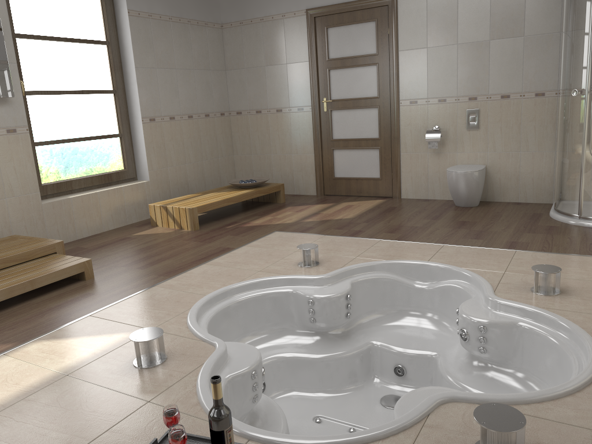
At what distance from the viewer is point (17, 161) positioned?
4.25m

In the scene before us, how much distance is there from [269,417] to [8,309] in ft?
5.84

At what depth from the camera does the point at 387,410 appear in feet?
9.60

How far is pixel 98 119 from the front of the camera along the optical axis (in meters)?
5.14

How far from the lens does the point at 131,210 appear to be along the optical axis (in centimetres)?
533

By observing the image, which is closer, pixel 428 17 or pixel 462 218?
pixel 462 218

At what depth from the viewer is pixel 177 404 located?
1.98 metres

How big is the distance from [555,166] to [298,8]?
127 inches

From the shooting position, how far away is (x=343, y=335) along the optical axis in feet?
10.8

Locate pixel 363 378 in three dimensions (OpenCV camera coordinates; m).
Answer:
(0.42, 0.98, 3.20)

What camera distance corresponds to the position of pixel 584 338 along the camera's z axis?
2.24 m

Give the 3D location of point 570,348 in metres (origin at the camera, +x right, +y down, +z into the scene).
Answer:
(1.23, 0.57, 2.29)

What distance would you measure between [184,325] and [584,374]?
185 cm

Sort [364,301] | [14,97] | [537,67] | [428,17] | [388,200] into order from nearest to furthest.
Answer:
[364,301] < [14,97] < [537,67] < [428,17] < [388,200]

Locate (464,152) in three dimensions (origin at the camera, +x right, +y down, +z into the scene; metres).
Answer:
(1.73, -0.71, 5.27)

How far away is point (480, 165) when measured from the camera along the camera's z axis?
510 cm

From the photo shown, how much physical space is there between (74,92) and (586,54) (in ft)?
14.5

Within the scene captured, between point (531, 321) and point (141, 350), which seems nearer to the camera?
point (141, 350)

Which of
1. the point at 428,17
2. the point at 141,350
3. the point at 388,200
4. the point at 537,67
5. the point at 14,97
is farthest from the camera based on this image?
the point at 388,200

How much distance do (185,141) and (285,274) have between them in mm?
3098

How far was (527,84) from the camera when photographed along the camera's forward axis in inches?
190

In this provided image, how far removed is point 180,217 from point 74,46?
1902 mm
